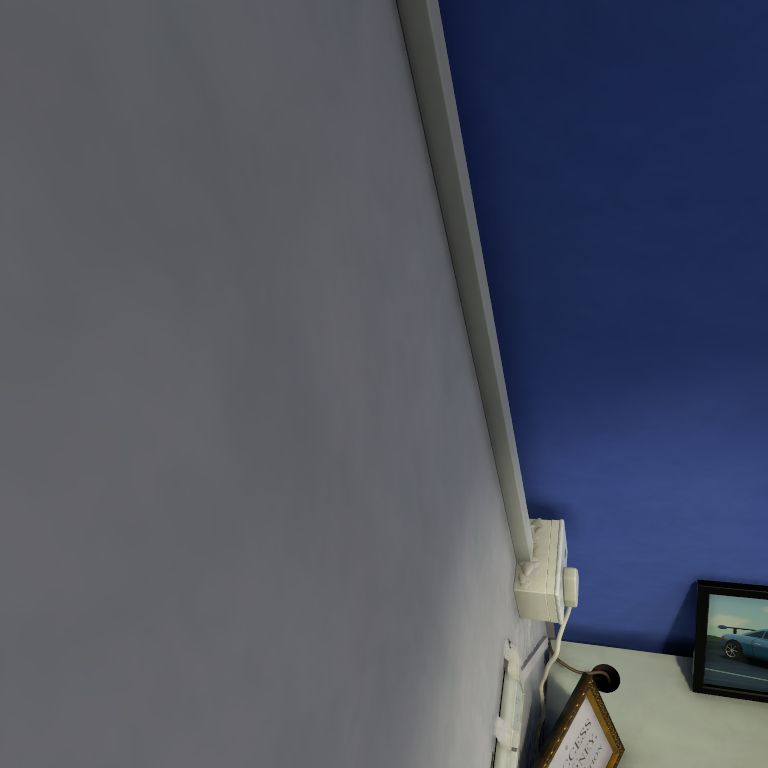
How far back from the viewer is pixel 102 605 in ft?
0.634

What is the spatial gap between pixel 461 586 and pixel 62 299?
52.2 cm

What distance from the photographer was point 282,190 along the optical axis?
0.298 meters

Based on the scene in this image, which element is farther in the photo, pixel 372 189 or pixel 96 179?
pixel 372 189

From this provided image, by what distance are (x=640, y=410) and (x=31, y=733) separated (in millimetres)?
771

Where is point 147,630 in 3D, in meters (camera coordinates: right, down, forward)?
(-0.078, 0.081, 0.212)

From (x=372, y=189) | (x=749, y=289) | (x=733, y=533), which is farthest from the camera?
(x=733, y=533)

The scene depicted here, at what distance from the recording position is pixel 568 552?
1.087 m

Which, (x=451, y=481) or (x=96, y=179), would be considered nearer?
(x=96, y=179)

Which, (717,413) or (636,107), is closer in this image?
(636,107)

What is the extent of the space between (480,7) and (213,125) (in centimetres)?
38.6

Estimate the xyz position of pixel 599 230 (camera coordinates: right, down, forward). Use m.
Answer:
(0.219, -0.156, 0.652)

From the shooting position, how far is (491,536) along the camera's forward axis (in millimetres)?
767

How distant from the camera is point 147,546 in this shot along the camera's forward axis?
212 mm

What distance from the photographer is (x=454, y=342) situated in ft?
1.976

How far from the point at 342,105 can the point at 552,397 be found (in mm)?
560

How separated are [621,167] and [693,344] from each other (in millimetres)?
236

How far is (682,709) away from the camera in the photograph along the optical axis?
44.31 inches

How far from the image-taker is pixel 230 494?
0.257 metres

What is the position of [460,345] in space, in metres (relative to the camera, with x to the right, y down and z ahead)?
(0.074, -0.037, 0.625)

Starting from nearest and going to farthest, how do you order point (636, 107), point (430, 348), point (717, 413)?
1. point (430, 348)
2. point (636, 107)
3. point (717, 413)

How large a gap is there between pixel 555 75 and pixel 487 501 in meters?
0.446

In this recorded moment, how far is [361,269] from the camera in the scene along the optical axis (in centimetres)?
38.8
